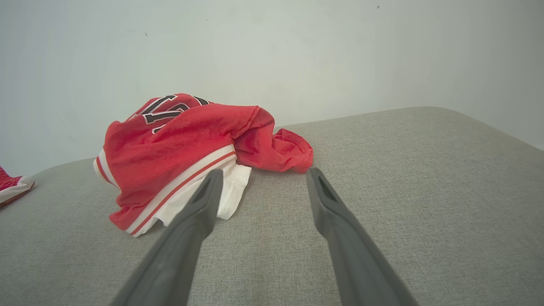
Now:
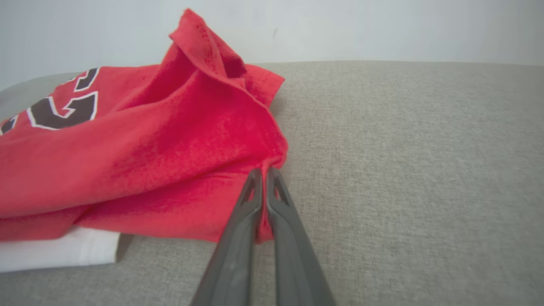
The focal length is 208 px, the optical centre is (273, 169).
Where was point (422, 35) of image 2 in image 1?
[333, 102]
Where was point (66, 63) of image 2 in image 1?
[76, 150]
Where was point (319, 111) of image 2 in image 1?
hidden
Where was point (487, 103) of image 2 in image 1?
[352, 136]
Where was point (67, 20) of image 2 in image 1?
[83, 119]
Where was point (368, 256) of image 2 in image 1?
[285, 205]
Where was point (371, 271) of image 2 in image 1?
[285, 209]
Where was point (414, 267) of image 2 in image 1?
[303, 204]
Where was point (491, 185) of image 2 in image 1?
[342, 170]
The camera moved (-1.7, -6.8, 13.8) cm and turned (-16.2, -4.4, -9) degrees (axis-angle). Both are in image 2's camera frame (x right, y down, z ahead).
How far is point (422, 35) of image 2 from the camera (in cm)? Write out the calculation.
Match in image 1: (333, 102)
Lens distortion: too large to triangulate
Estimated depth ≈ 37.2 cm
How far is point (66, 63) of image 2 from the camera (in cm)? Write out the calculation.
Match in image 1: (76, 150)
Lens distortion: too large to triangulate
Estimated depth ≈ 55.6 cm
